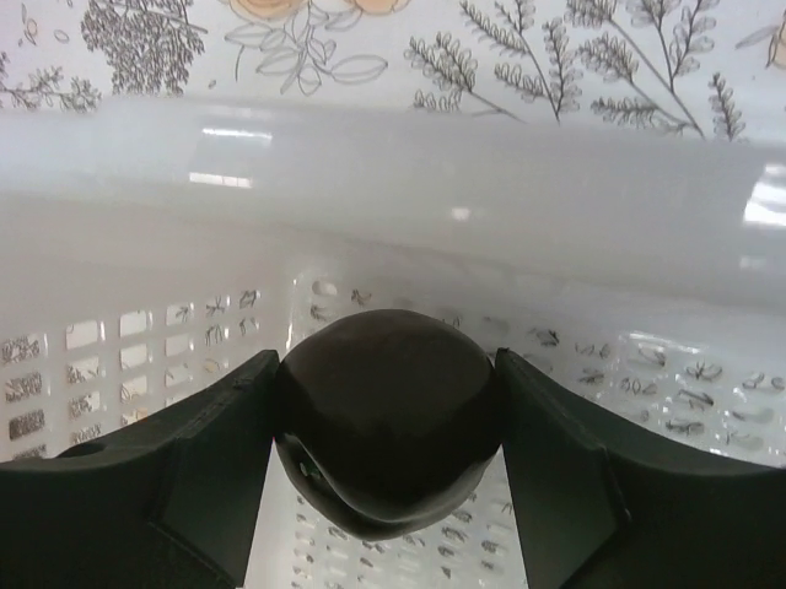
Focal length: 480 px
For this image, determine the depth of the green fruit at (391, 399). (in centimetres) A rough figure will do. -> 12 centimetres.
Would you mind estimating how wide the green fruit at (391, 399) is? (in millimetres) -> 61 millimetres.
